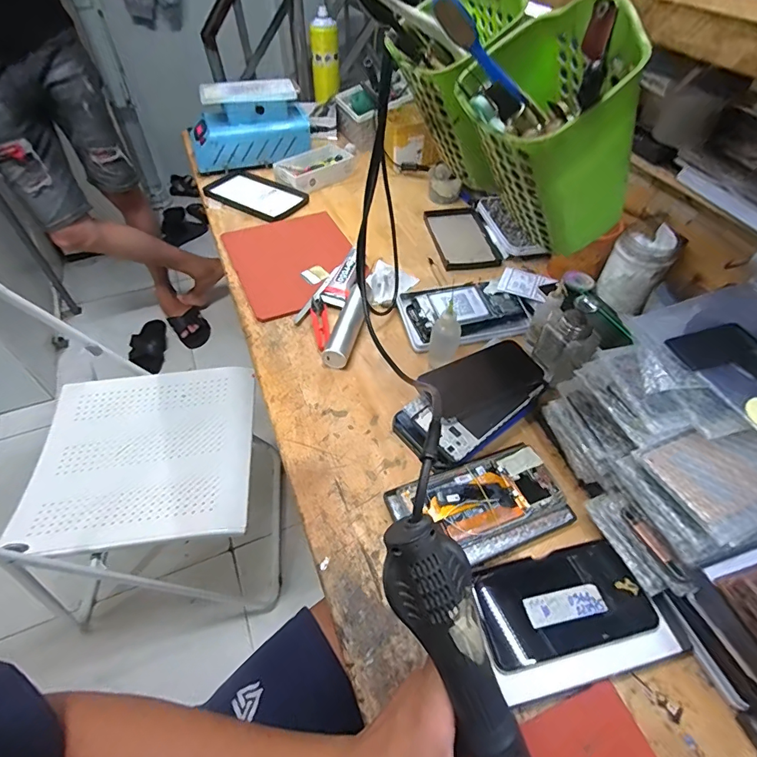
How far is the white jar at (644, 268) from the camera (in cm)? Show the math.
Edge pixels: (666, 222), (608, 306)
Real span across the line of sight ≈ 14.1 cm
Apparent span = √((666 - 608)² + (306 - 222)²) = 102 px
Focal length ≈ 430 px
Depth = focal length × real span / apparent span = 430 × 14.1 / 102 = 59.4 cm
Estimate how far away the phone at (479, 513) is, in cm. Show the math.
Edge pixels: (391, 519), (545, 466)
Real span across the line of sight ≈ 16.6 cm
Apparent span = √((545 - 391)² + (519 - 466)²) = 163 px
Depth = focal length × real span / apparent span = 430 × 16.6 / 163 = 43.8 cm
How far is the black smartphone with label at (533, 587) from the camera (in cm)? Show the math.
Edge pixels: (483, 631), (640, 585)
Real span across the line of sight ≈ 14.7 cm
Apparent span = √((640 - 483)² + (631 - 585)²) = 164 px
Depth = focal length × real span / apparent span = 430 × 14.7 / 164 = 38.5 cm
